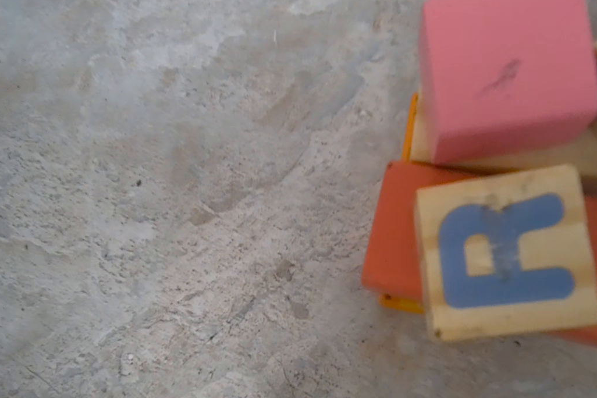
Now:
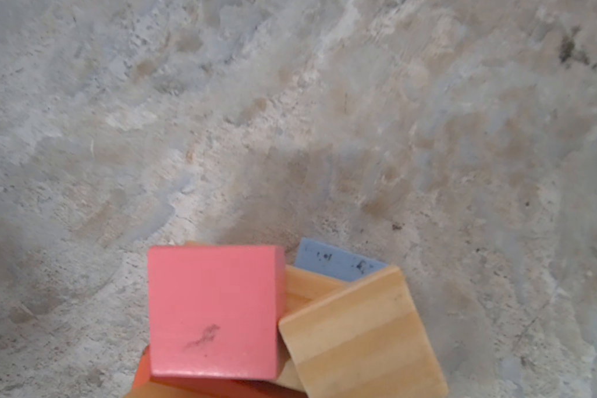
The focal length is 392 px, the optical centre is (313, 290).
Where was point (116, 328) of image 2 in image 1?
[307, 211]
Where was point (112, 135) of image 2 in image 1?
[294, 23]
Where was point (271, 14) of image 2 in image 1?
out of view
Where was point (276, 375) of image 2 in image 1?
out of view
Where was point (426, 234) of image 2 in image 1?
out of view
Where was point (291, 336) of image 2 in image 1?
out of view
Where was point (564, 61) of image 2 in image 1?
out of view
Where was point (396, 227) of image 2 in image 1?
out of view
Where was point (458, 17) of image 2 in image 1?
out of view
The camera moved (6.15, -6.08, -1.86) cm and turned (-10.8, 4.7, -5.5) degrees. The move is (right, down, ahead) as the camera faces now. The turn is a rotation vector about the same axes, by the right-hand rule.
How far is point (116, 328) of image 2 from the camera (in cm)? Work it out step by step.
Same point in image 1: (307, 211)
Lens distortion: small
With the camera's turn undone = (307, 211) rotated by (10.8, -4.7, 5.5) degrees = (285, 128)
Parallax in y = 128 - 328 = -200 px
Pixels from centre = 128 - 290 = -162 px
Depth = (focal length × move down - pixels from centre × move ahead) / parallax = (392 × (-6.08) - (-162) × (-1.86)) / (-200) = (-2383.36 - 301.32) / (-200) = -2684.68 / (-200) = 13.4 cm
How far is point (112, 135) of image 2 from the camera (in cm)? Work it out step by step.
Same point in image 1: (294, 23)
Lens distortion: small, but non-square pixels can throw off triangulation
Estimated depth ≈ 13.5 cm
